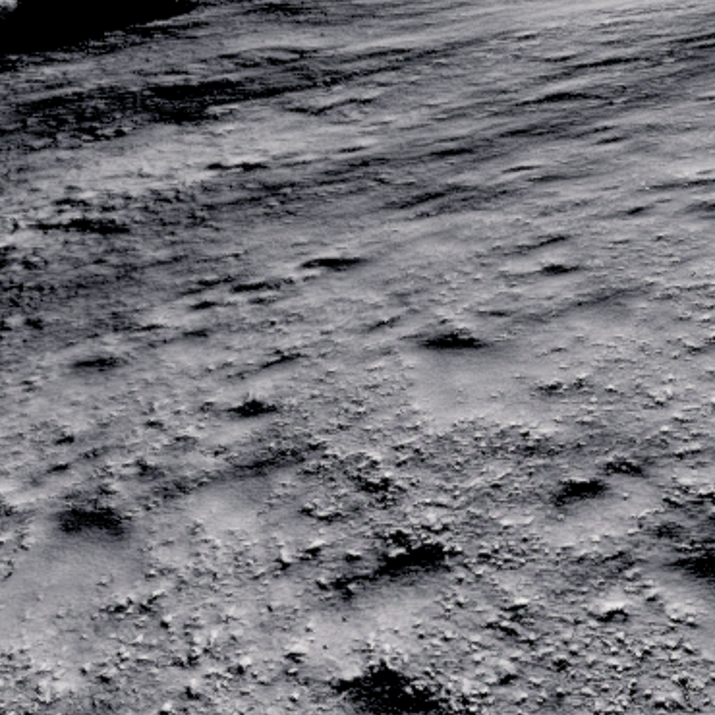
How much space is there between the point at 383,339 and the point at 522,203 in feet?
14.3

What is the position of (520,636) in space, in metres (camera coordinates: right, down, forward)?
(0.99, 1.71, 3.49)

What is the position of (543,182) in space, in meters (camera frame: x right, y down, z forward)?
(3.35, -3.04, 11.05)

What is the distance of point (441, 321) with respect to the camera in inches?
297

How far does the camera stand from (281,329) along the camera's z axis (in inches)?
350

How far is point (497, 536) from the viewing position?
426 centimetres

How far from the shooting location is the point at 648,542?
3752 millimetres

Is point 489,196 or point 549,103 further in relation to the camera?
point 549,103

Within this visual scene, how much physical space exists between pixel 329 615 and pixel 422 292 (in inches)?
204

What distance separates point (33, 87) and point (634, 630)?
142 feet

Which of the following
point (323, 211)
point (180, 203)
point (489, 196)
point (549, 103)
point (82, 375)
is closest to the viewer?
point (82, 375)

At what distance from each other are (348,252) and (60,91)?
32.2 meters

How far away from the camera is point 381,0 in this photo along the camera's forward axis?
46.9 m

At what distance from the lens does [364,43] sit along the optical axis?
1389 inches

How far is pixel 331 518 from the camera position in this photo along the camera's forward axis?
5.05 metres

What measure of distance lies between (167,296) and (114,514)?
6173 millimetres

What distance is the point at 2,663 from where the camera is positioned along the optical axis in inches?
192

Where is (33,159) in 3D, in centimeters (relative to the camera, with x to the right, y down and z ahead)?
(-1212, -731, 2706)

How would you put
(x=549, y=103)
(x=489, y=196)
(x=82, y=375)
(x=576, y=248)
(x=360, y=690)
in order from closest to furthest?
1. (x=360, y=690)
2. (x=576, y=248)
3. (x=82, y=375)
4. (x=489, y=196)
5. (x=549, y=103)

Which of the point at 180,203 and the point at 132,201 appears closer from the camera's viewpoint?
the point at 180,203

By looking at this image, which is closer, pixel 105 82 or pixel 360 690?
pixel 360 690

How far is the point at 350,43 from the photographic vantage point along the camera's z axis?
36091 millimetres

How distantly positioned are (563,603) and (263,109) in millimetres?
25697
